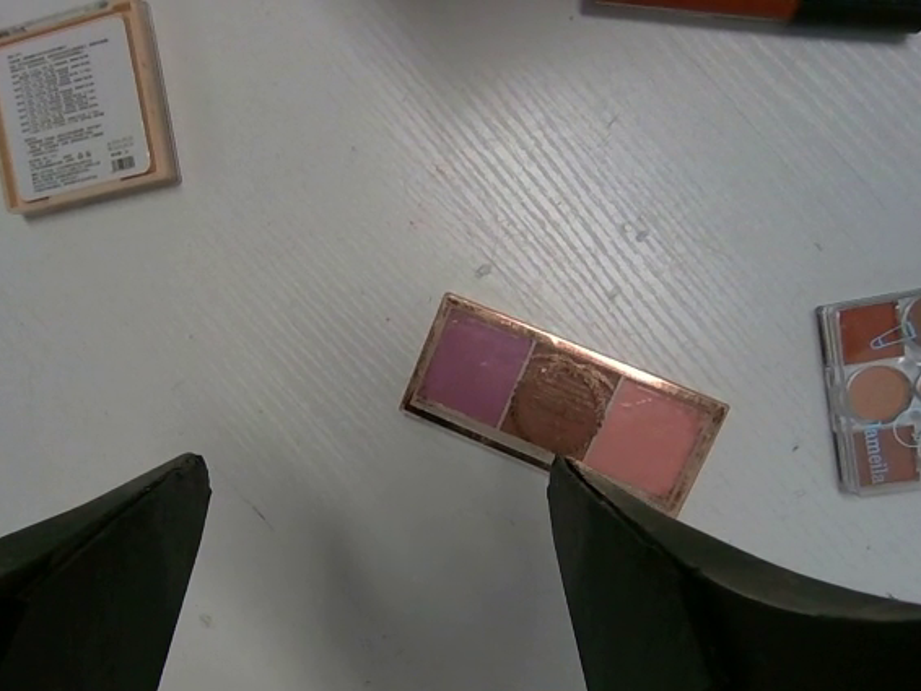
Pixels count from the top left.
Q1. What's the minimum gripper opening that fits around the multi-colour palette at (498, 381)?
A1. Around 1.7 inches across.

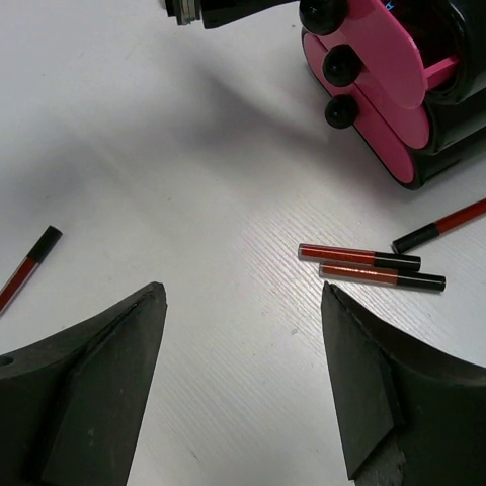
Q2. What's the minimum gripper opening that fits around the black knob at (341, 113)?
A2. Around 1.2 inches across.

